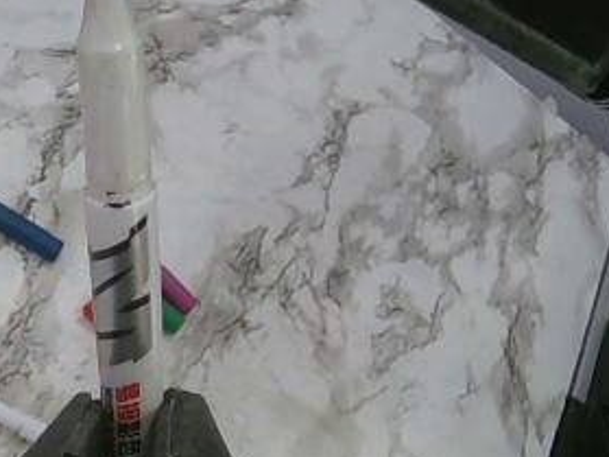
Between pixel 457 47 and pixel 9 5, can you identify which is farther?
pixel 457 47

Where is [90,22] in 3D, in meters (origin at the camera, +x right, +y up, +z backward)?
(-0.025, 0.024, -0.099)

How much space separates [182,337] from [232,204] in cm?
9.4

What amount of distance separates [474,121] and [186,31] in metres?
0.225

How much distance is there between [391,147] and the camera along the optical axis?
57.7cm

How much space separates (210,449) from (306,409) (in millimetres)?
320

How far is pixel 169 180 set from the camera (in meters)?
0.461

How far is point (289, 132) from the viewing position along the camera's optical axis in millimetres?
533

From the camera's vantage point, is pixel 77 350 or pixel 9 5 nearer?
pixel 77 350

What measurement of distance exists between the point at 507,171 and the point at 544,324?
12.3cm

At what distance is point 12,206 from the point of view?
0.399 meters

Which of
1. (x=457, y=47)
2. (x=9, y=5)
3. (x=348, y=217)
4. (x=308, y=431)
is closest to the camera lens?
(x=308, y=431)

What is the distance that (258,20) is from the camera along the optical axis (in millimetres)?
576

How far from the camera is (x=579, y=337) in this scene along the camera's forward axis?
57.1 cm

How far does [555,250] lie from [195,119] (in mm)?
269

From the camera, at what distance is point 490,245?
574 mm

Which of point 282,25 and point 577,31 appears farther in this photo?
point 282,25

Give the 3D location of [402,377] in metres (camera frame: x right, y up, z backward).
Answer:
(0.052, -0.081, -0.473)

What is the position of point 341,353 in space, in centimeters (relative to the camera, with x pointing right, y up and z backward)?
(1.9, -6.6, -45.9)

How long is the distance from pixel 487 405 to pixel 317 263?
0.125 metres

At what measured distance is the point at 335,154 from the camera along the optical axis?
544 millimetres

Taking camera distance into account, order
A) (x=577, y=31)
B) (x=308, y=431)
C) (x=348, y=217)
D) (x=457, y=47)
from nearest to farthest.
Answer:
(x=577, y=31) → (x=308, y=431) → (x=348, y=217) → (x=457, y=47)

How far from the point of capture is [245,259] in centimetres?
45.9
